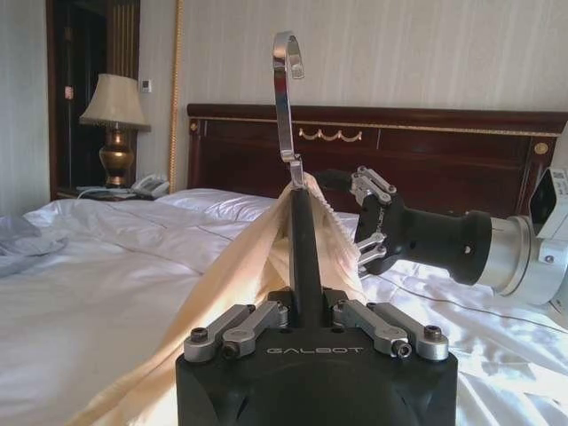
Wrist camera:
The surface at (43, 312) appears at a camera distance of sixty-three centimetres.
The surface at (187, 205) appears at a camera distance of one hundred eighty-one centimetres.
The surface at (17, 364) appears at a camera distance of forty-eight centimetres.
